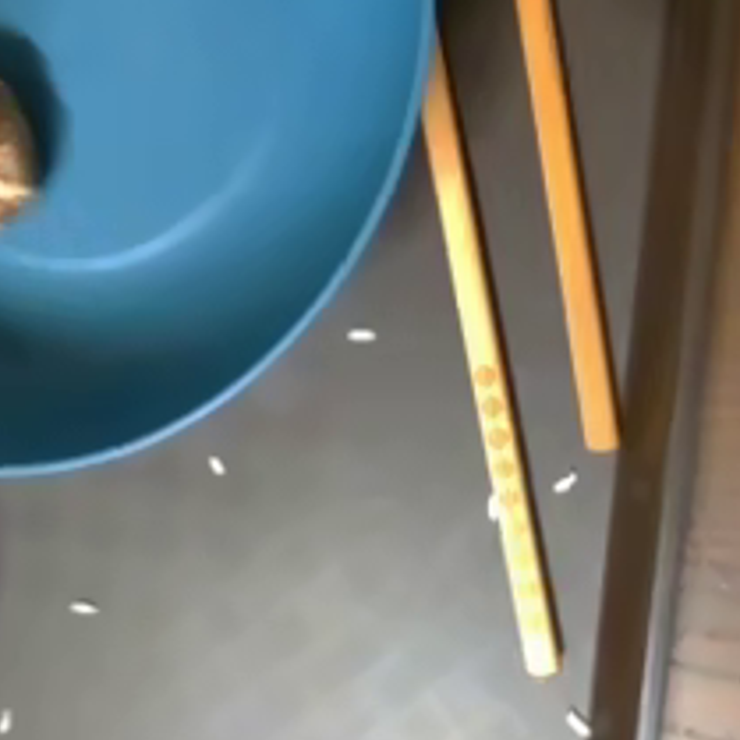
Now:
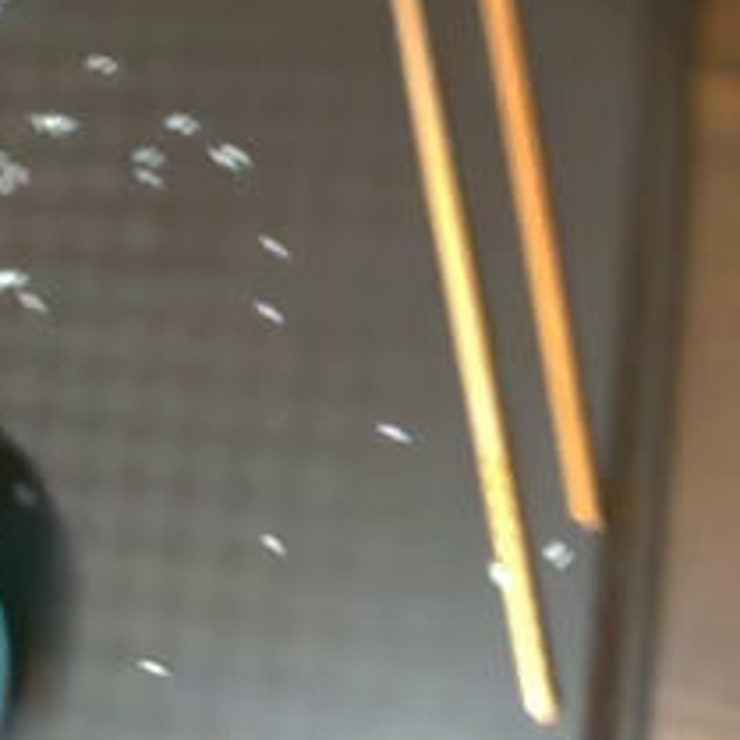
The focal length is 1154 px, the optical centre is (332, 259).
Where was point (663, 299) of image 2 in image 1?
[708, 170]
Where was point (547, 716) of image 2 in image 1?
[548, 669]
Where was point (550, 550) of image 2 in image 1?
[558, 483]
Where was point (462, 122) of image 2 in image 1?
out of view
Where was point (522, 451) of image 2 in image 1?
[524, 361]
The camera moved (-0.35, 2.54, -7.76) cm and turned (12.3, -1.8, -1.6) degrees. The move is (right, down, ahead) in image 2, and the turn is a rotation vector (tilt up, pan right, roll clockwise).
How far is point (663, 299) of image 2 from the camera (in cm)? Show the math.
Same point in image 1: (708, 170)
Lens distortion: small
Without the rotation = (708, 170) rotated by (-12.3, 1.8, 1.6) degrees = (751, 431)
Disparity in y = 431 - 299 = 132 px
Pixels from centre = 431 - 259 = 172 px
Depth = (focal length * move down - pixels from centre * move ahead) / disparity = (1154 * 2.54 - 172 * (-7.76)) / 132 = (2931.16 - (-1334.72)) / 132 = 4265.88 / 132 = 32.3 cm
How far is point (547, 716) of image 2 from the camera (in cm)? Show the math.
Same point in image 1: (548, 669)
Lens distortion: small
Without the rotation = (548, 669) rotated by (-12.3, 1.8, 1.6) degrees = (595, 988)
Disparity in y = 988 - 716 = 272 px
Pixels from centre = 988 - 259 = 729 px
Depth = (focal length * move down - pixels from centre * move ahead) / disparity = (1154 * 2.54 - 729 * (-7.76)) / 272 = (2931.16 - (-5657.04)) / 272 = 8588.2 / 272 = 31.6 cm
